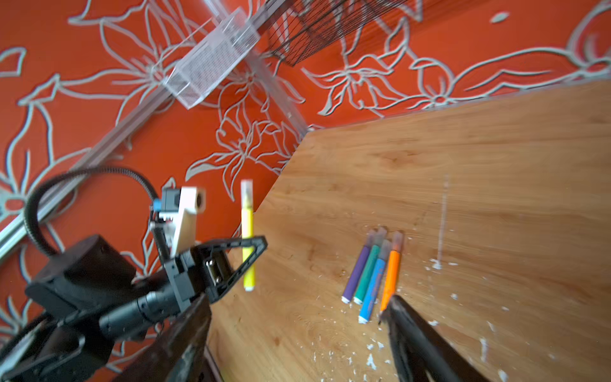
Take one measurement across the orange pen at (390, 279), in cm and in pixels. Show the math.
Actual size ≈ 11.8 cm
Opposite edges: (386, 306), (398, 232)
Size in pixels = sqrt((398 - 386)^2 + (306 - 232)^2) = 75 px
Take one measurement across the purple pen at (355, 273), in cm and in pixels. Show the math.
Actual size ≈ 13.4 cm
Opposite edges: (344, 302), (374, 230)
Size in pixels = sqrt((374 - 344)^2 + (302 - 230)^2) = 78 px
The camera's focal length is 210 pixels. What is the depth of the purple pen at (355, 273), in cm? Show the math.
Distance = focal length * actual size / size in pixels = 210 * 13.4 / 78 = 36.1 cm
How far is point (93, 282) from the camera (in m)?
0.225
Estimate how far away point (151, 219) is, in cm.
27.3
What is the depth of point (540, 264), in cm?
26.1
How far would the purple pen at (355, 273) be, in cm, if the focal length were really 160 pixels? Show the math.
Distance = focal length * actual size / size in pixels = 160 * 13.4 / 78 = 27.5 cm
